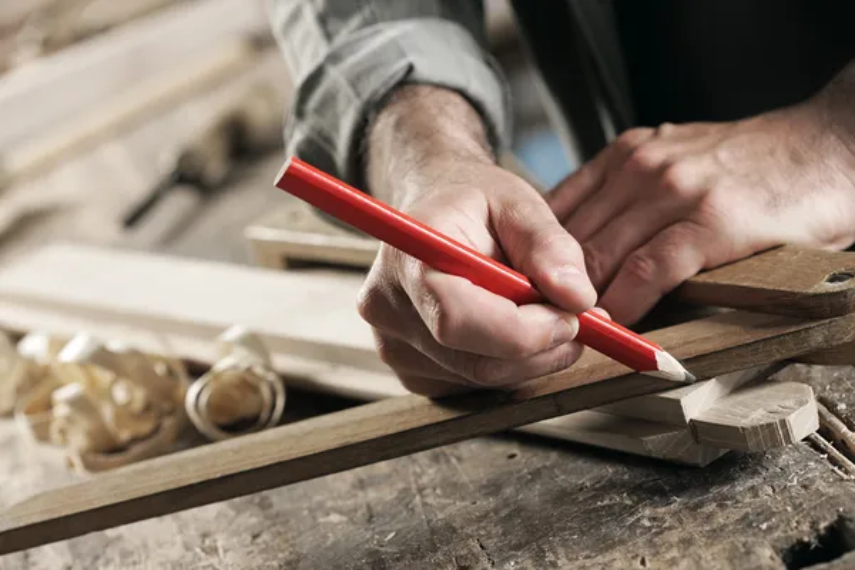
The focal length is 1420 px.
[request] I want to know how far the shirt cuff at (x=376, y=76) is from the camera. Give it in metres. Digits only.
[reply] 0.659
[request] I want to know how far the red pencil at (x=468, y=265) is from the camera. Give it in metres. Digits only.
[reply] 0.491
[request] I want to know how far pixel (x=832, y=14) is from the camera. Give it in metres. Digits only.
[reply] 0.737
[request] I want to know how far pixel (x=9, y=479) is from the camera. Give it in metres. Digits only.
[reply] 0.668
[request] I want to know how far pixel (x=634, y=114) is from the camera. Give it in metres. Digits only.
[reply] 0.843
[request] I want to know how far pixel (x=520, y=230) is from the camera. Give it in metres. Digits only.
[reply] 0.517
